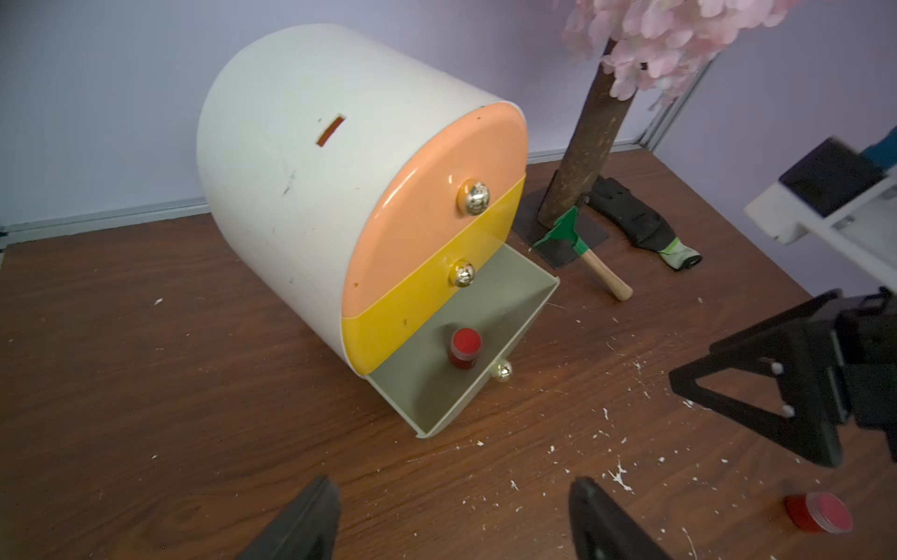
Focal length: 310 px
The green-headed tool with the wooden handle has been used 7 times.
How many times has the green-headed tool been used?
It has been used 7 times.
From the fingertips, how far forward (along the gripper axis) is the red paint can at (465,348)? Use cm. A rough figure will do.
22 centimetres from the fingertips.
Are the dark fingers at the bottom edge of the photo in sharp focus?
No, the dark fingers at the bottom edge look blurry.
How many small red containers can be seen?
There are two small red containers.
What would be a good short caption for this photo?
Rounded drawer unit beside a pink-blossomed tree
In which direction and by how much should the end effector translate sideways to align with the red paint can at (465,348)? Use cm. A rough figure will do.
2 centimetres to the right, roughly.
